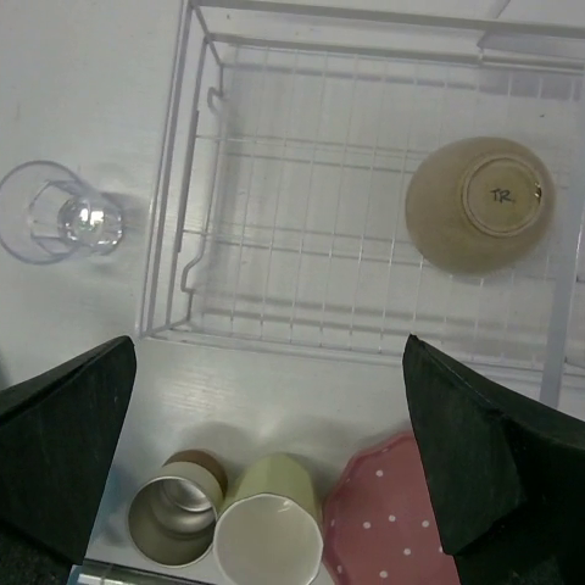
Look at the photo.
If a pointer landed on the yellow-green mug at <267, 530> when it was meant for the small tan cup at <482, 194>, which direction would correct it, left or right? right
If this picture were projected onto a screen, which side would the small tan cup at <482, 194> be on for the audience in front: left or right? right
